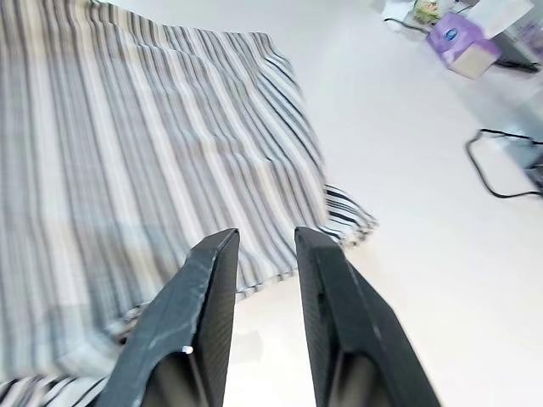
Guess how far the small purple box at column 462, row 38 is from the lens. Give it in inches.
That's 20.4in.

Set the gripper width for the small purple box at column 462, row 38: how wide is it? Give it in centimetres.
My estimate is 14.9cm.

